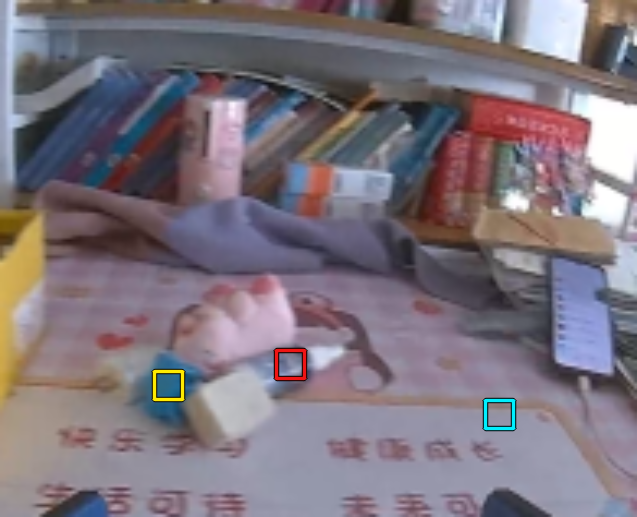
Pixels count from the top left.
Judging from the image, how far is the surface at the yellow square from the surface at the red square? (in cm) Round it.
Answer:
10 cm.
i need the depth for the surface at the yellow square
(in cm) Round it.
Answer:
41 cm.
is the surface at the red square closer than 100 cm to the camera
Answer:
Yes.
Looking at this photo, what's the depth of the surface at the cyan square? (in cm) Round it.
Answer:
48 cm.
